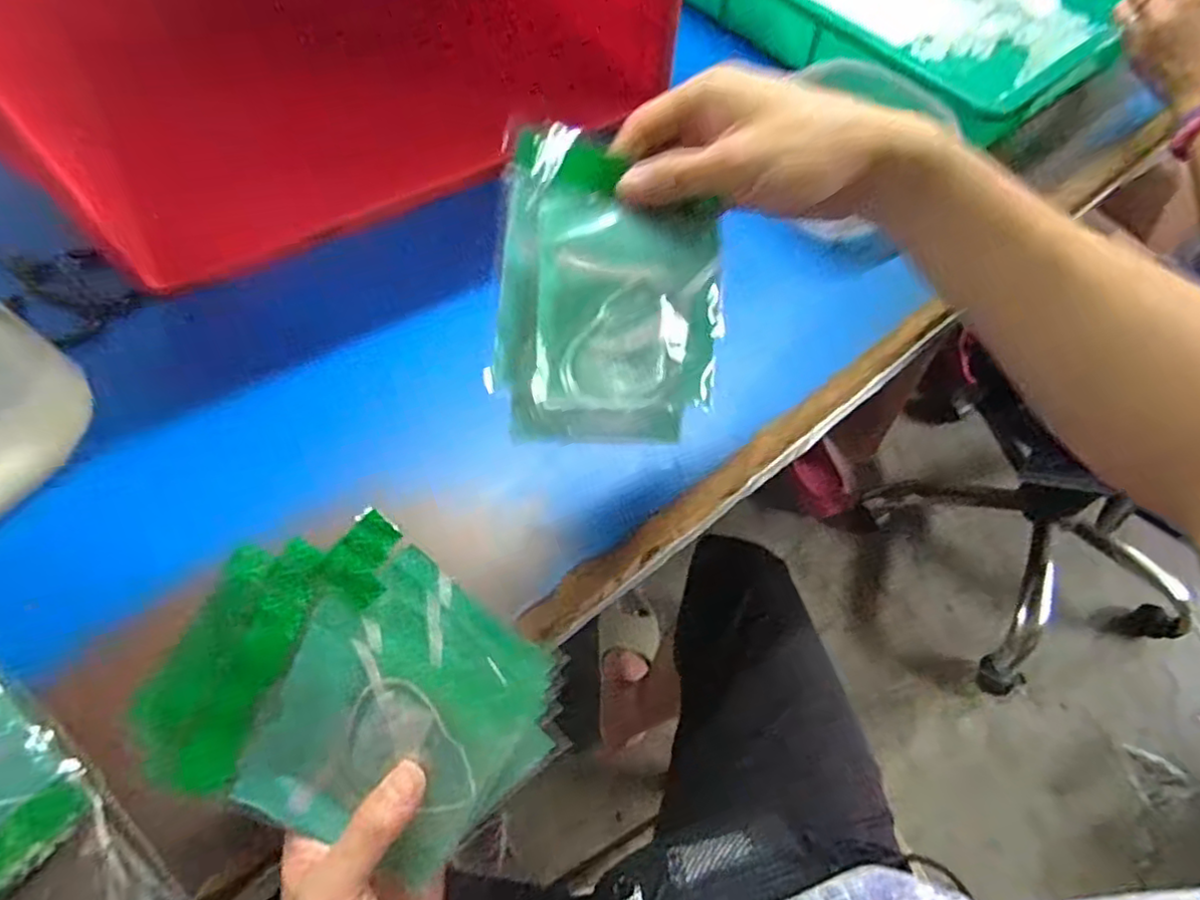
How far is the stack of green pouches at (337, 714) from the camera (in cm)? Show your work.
Opposite edges: (221, 568), (503, 801)
Real size ~ 18.0 cm
Apparent size = sqrt((503 - 221)**2 + (801 - 568)**2) = 366 px
Focal length ~ 630 px
Distance from the camera = focal length * real size / apparent size = 630 * 18.0 / 366 = 31.0 cm
